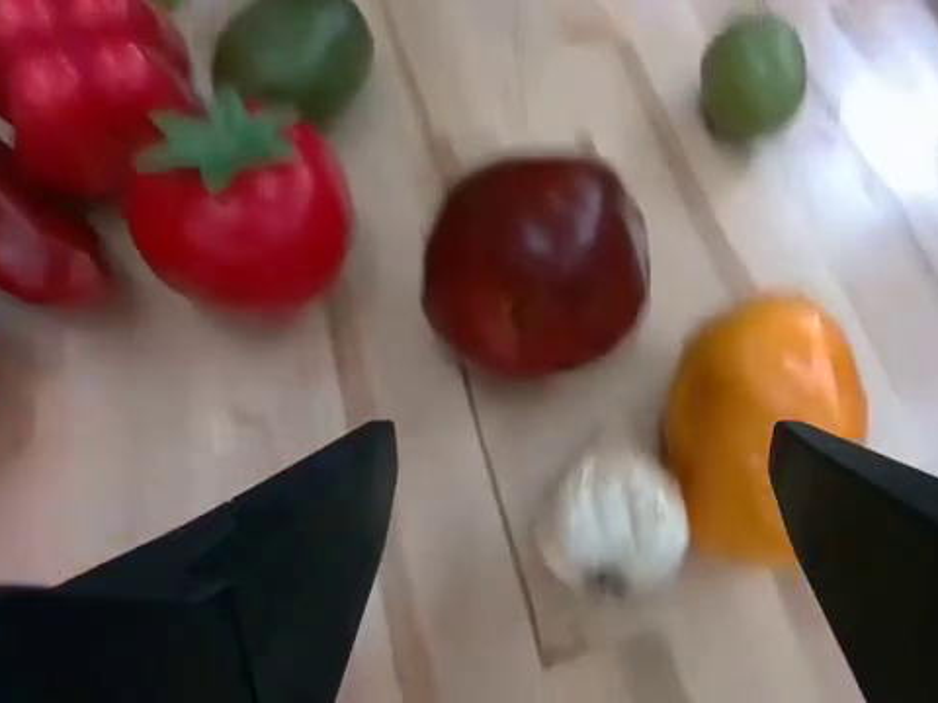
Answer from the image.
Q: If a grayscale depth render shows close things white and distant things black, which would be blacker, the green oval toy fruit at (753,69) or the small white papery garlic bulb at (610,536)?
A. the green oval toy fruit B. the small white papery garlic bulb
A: A
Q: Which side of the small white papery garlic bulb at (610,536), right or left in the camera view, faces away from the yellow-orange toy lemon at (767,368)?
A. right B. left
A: B
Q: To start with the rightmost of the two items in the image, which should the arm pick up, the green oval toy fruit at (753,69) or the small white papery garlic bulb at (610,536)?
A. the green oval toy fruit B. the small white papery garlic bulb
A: A
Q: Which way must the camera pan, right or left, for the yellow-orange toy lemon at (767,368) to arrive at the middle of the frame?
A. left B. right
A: B
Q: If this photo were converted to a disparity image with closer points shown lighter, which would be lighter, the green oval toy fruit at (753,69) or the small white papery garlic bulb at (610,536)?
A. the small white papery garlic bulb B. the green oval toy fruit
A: A
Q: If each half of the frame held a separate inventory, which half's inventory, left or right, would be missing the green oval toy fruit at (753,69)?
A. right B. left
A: B
